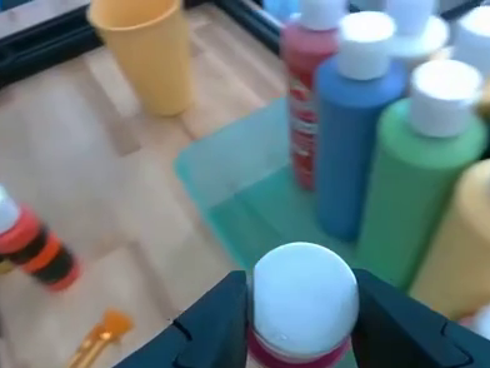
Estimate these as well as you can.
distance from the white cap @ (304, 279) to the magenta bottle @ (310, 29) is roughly 18.8 cm
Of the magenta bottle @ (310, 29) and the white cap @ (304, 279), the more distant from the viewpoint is the magenta bottle.
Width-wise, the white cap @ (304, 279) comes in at 2.4 cm.
